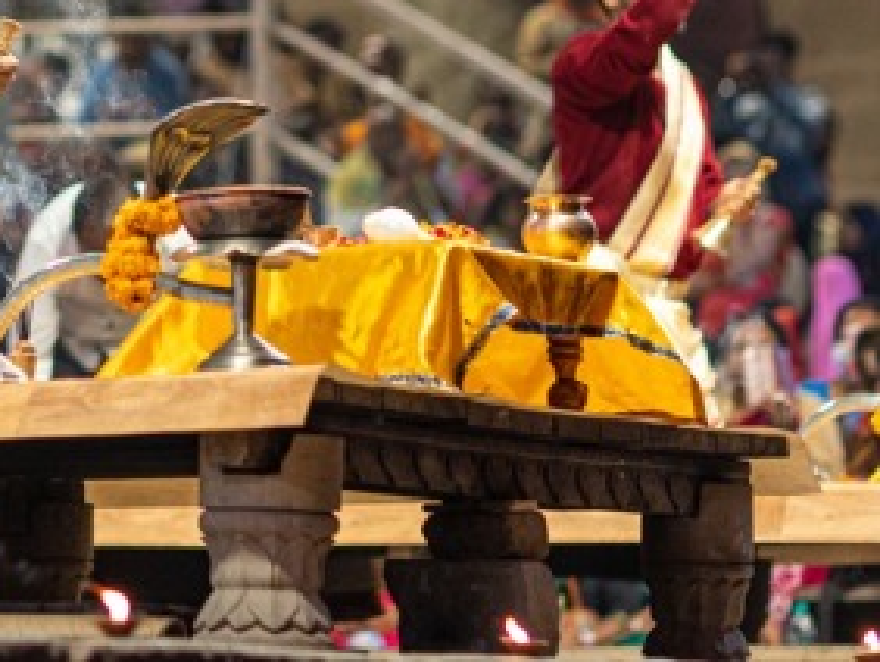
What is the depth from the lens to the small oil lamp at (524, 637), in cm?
1267.5
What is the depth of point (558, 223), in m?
15.692
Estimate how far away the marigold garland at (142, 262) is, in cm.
1286.2
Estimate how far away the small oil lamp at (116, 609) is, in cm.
1018.6
